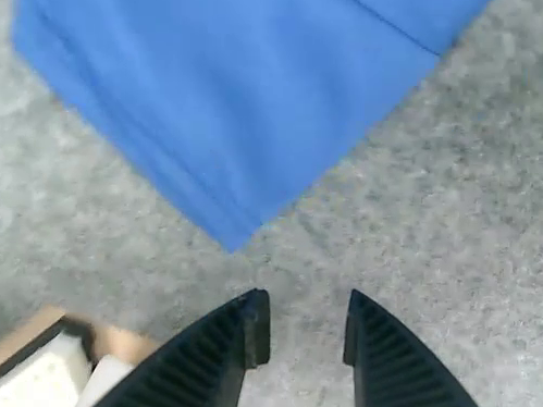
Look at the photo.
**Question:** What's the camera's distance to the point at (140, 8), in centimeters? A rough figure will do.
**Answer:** 18 centimeters or so.

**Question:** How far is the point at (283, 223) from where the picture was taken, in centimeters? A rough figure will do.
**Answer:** It's about 21 centimeters away.

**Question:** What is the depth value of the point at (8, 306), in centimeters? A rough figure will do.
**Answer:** Estimated at 23 centimeters.

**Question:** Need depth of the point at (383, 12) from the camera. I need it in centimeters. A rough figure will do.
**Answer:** 17 centimeters or so.

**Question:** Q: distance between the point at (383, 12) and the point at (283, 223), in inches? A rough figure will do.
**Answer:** Roughly 4 inches in a straight line.

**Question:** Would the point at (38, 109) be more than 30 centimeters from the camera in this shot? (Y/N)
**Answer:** N.

